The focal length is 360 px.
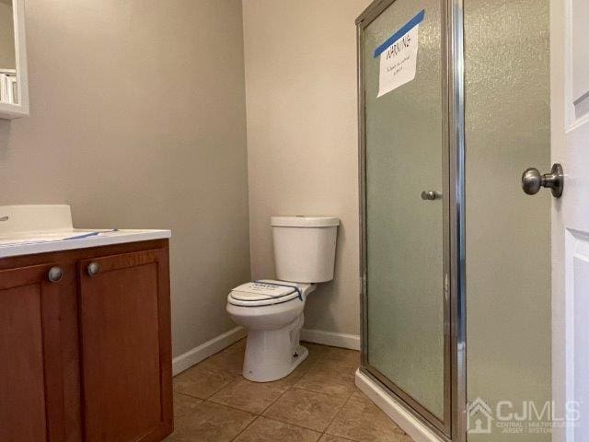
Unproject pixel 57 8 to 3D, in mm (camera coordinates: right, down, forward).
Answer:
(-901, -807, 1356)

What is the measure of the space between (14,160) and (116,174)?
39 centimetres

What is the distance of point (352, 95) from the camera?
2115 mm

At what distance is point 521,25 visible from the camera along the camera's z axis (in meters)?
1.17

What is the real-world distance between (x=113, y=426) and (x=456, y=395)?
106 centimetres

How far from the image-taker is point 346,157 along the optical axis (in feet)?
7.06

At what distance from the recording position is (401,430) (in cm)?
139

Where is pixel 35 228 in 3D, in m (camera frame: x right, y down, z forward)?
(-0.92, 0.03, 1.26)

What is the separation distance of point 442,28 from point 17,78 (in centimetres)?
145

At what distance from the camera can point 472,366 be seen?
1204 millimetres

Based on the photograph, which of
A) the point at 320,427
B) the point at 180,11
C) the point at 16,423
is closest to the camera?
the point at 16,423

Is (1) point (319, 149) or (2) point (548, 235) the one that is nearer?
(2) point (548, 235)

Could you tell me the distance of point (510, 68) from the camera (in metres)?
1.19

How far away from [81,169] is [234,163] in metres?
1.01

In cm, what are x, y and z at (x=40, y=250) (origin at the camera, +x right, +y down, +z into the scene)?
(-59, 7, 82)

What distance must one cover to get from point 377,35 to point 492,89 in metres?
0.65

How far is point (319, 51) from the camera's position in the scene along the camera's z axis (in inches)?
86.0

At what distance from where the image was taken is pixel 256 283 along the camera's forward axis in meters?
1.97

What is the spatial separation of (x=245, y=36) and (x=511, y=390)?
2408 millimetres

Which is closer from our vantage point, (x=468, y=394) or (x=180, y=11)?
(x=468, y=394)

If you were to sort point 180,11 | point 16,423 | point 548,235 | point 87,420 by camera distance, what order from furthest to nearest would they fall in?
1. point 180,11
2. point 548,235
3. point 87,420
4. point 16,423

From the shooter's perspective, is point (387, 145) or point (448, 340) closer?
point (448, 340)

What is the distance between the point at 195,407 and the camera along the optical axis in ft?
5.13
